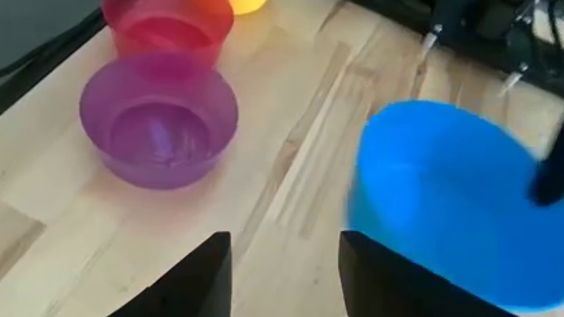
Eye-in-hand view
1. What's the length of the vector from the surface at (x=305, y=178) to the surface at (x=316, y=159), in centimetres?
2.6 cm
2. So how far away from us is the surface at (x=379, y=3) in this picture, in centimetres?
55.5 cm
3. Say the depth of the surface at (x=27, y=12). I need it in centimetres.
164.1 cm
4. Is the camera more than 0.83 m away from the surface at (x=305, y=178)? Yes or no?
no
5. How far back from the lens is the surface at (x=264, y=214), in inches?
13.7 in
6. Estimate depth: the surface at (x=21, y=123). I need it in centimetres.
33.9 cm
